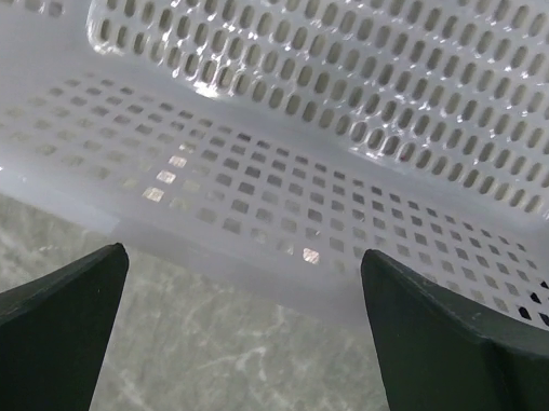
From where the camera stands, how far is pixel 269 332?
264 millimetres

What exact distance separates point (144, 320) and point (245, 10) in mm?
191

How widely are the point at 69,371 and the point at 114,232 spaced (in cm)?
4.7

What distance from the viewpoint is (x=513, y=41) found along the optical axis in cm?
20.7

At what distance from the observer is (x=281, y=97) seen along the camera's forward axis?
0.22 m

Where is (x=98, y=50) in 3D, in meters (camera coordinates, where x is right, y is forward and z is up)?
(-0.090, 0.213, 0.080)

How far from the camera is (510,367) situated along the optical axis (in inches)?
2.51

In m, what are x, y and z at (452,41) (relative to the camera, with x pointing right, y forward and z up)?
(0.087, 0.208, 0.080)

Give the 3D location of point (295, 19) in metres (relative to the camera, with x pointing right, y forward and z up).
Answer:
(0.010, 0.208, 0.091)

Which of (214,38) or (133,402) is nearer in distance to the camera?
(214,38)

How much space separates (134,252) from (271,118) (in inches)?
4.56

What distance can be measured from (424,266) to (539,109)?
11.1 cm

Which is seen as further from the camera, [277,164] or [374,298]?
[277,164]

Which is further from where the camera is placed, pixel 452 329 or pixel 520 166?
pixel 520 166

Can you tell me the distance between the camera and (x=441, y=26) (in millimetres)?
206

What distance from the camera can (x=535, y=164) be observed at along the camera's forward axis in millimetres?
226

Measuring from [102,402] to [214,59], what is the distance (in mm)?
235

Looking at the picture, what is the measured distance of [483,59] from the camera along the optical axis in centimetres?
21.0

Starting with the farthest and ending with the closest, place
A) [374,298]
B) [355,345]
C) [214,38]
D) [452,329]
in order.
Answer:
1. [355,345]
2. [214,38]
3. [374,298]
4. [452,329]

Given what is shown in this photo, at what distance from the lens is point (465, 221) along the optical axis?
0.22m

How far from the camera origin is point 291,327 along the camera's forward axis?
10.37 inches

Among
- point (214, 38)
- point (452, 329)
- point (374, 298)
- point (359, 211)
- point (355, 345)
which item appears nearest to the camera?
point (452, 329)

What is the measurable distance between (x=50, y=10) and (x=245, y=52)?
3.70 inches
